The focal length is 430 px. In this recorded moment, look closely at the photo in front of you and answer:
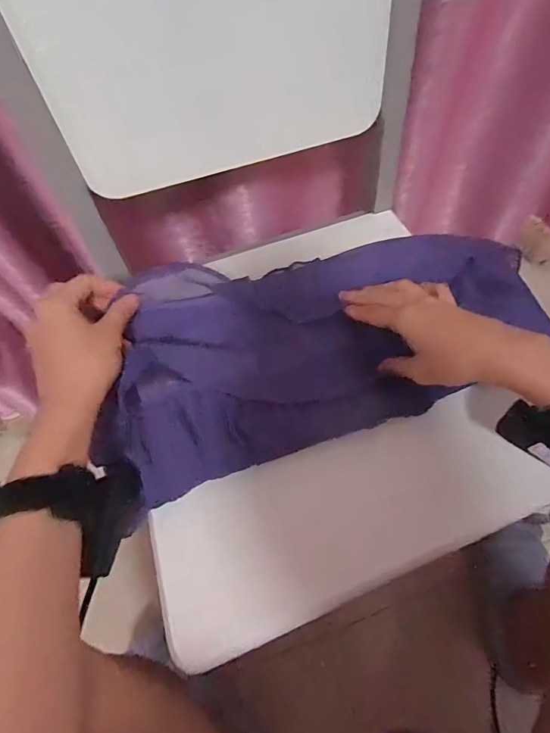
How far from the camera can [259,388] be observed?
41.3 cm

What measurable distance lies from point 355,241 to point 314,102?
15.9 cm

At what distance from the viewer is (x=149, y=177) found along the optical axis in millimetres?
432

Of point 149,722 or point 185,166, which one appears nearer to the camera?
point 149,722

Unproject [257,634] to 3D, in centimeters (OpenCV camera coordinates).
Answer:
(-1.3, 21.1, 35.7)

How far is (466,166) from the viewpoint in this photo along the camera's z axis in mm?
706

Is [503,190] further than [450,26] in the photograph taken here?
Yes

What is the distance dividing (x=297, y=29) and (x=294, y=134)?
0.317ft

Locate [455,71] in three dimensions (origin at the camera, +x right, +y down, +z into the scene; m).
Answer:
(0.240, -0.392, 0.534)

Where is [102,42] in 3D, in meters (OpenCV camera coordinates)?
(-0.139, -0.263, 0.338)

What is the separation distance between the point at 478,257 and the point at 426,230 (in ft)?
1.37

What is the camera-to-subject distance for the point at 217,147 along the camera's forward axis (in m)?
0.44

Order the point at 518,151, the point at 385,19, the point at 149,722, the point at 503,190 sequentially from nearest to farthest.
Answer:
the point at 149,722, the point at 385,19, the point at 518,151, the point at 503,190

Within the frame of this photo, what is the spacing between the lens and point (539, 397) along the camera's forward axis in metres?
0.30

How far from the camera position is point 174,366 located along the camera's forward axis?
0.38 m

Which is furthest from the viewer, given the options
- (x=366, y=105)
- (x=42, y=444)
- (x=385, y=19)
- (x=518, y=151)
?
(x=518, y=151)

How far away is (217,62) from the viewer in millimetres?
388

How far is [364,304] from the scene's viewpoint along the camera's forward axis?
16.08 inches

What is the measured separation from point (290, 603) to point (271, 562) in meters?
0.04

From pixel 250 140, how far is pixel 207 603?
17.36 inches

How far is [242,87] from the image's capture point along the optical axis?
411 mm

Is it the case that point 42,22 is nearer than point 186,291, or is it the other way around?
point 42,22

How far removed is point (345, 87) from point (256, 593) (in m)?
0.49
